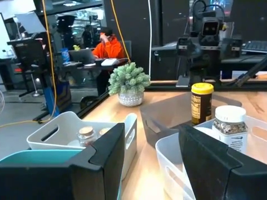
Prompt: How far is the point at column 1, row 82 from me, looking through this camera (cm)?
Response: From the viewpoint of this photo, the point at column 1, row 82 is 410.7 cm away.

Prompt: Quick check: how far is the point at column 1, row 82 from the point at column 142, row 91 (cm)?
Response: The actual distance between the point at column 1, row 82 and the point at column 142, row 91 is close to 467.5 cm.

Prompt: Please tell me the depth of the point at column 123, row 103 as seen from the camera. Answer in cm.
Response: Measured from the camera, the point at column 123, row 103 is 64.0 cm away.

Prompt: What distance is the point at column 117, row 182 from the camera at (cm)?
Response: From the viewpoint of this photo, the point at column 117, row 182 is 8.3 cm away.

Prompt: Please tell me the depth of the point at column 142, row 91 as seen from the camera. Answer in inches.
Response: Seen from the camera, the point at column 142, row 91 lies at a depth of 23.9 in.

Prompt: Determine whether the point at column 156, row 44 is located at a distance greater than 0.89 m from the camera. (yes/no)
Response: Yes.

